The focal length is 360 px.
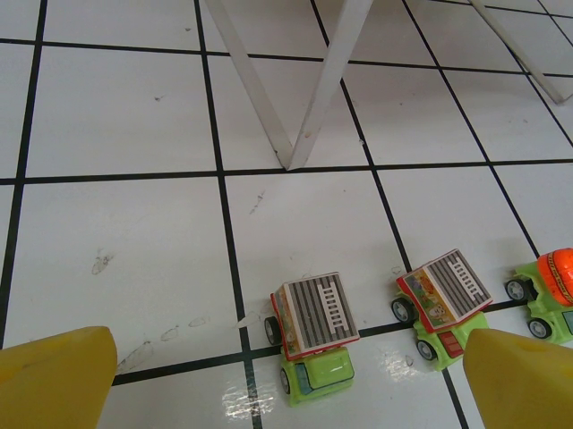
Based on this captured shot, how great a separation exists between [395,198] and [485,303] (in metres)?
0.085

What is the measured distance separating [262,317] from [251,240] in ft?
0.134

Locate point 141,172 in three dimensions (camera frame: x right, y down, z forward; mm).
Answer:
(-79, -24, 193)

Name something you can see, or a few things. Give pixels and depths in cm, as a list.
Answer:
- striped-top vehicle [313,316]: 14.1 cm

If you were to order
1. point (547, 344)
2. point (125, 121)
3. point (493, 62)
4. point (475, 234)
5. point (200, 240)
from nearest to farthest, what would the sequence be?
point (547, 344)
point (200, 240)
point (125, 121)
point (475, 234)
point (493, 62)

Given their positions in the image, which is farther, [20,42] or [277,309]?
[20,42]

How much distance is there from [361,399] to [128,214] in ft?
0.478

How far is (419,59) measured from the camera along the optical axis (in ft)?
0.994

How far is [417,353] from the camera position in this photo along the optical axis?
0.183 metres

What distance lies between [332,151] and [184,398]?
0.163m

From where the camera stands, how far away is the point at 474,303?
16.2 centimetres

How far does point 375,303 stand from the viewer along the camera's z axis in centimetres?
19.0

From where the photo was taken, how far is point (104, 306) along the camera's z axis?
6.23 inches

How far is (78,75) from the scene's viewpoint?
0.212 m

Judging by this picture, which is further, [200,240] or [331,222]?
[331,222]

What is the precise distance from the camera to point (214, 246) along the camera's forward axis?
0.602 feet

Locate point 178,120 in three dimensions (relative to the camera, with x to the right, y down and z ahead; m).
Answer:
(-0.064, -0.059, 0.214)

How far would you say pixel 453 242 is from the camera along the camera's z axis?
0.221 meters
